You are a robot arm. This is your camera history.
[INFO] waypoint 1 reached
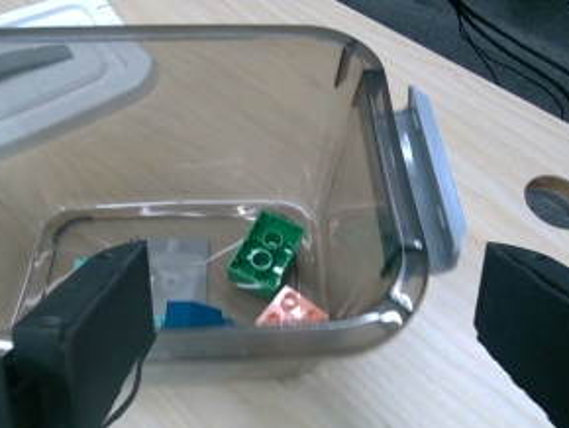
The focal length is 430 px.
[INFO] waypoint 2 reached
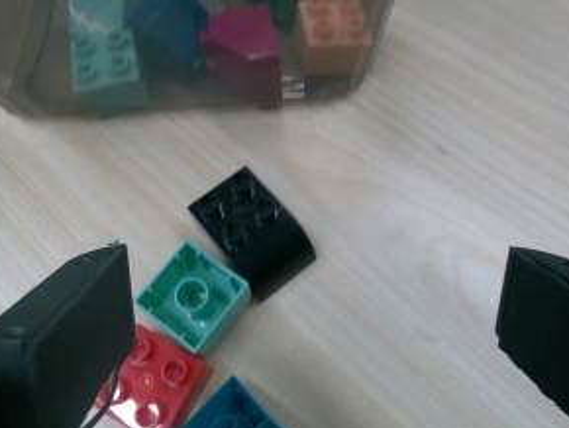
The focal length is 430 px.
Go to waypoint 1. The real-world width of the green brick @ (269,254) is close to 3.4 cm.
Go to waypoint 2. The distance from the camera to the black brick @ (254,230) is 17.3 cm.
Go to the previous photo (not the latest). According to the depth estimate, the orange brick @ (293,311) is 24.6 cm from the camera.
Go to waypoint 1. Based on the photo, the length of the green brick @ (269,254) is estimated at 5.3 cm.
